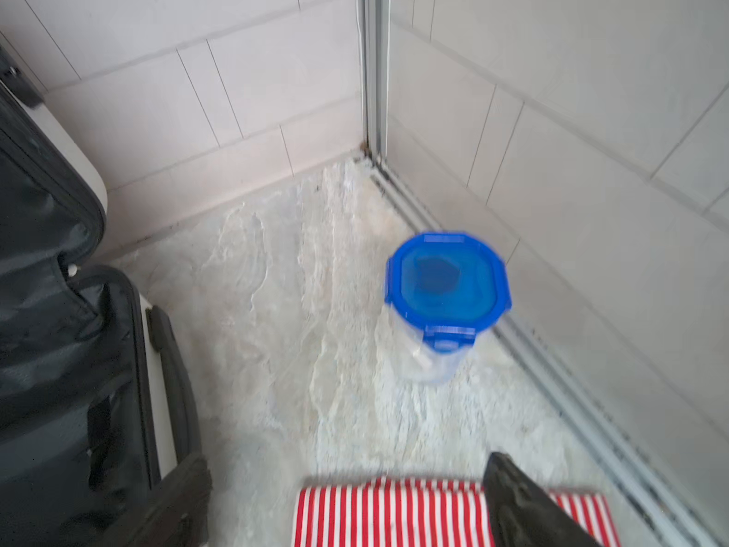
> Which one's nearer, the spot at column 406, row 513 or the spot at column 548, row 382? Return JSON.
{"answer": "spot at column 406, row 513"}
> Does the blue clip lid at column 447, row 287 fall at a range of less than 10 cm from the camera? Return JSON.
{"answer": false}
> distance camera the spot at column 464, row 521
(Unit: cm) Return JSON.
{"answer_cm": 26.9}
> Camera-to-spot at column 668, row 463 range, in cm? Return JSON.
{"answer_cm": 31.2}
